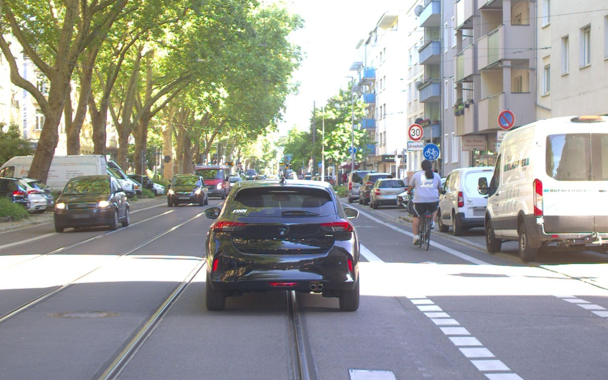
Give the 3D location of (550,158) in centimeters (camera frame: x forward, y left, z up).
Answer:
(2101, -423, 54)

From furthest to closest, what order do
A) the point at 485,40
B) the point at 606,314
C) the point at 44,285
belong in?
the point at 485,40
the point at 44,285
the point at 606,314

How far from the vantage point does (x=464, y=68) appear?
7364 centimetres

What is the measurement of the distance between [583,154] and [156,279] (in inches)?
312

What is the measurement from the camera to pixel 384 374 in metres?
9.58

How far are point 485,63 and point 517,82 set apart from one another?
7.71 meters

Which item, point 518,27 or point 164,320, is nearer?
point 164,320

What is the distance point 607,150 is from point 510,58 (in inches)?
1217

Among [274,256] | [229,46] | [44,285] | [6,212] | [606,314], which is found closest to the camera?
[274,256]

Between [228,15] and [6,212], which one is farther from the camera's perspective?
[228,15]

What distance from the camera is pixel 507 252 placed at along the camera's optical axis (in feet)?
82.2

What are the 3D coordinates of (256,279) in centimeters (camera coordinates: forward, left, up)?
(1269, 50, -91)

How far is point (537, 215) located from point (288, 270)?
985 cm

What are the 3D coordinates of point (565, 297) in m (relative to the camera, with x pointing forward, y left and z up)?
(15.63, -3.34, -1.36)

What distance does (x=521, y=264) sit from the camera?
2193cm

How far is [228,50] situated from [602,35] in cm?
3342

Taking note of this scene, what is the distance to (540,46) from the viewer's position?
5097 cm

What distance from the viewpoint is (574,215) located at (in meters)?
20.9

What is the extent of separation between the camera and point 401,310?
14.0 metres

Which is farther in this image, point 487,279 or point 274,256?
point 487,279

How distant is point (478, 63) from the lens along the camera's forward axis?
60081 millimetres

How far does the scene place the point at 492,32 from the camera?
5627cm

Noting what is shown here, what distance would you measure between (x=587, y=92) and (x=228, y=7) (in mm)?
29552
